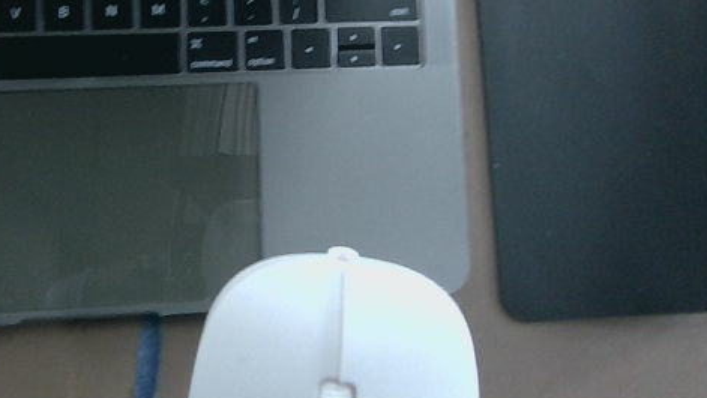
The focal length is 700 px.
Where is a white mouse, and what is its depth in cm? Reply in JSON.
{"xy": [336, 352], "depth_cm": 13.2}
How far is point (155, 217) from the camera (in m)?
0.282
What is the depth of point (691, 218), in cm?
30.0
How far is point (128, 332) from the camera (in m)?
0.281
